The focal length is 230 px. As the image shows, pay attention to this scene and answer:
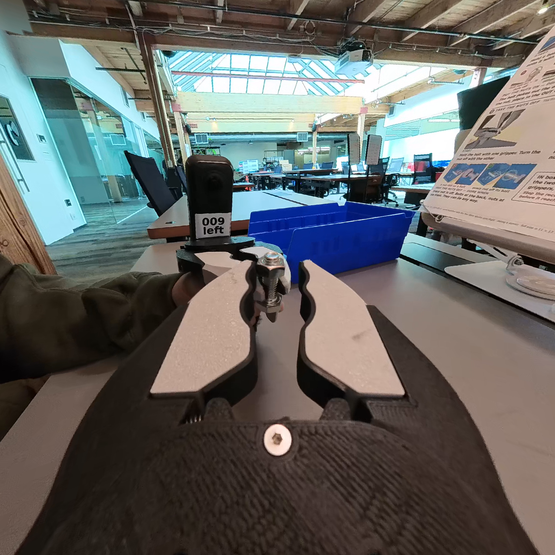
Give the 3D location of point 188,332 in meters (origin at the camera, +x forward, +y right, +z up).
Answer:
(0.081, -0.031, -0.019)

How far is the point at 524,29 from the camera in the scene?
14.684ft

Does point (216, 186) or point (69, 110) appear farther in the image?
point (69, 110)

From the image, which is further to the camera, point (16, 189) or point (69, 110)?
point (69, 110)

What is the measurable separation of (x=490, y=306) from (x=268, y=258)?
0.371 m

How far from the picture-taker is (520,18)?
14.067 ft

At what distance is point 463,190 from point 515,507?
1.281 ft

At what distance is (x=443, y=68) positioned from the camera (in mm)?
4989

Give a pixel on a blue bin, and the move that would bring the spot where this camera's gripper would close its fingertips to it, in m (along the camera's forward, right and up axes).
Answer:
(345,237), offset (0.266, 0.120, 0.063)

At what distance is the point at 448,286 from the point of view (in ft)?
1.291

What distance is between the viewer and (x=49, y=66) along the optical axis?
12.006ft

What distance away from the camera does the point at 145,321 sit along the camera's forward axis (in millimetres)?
273

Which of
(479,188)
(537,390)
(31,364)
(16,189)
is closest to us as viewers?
(537,390)

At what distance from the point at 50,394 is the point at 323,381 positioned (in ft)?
0.968

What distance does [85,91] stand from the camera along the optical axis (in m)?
4.272

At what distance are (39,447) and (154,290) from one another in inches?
6.15

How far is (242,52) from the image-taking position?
4.116 meters

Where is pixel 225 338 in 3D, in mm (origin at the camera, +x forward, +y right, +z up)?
(79, -18, -21)
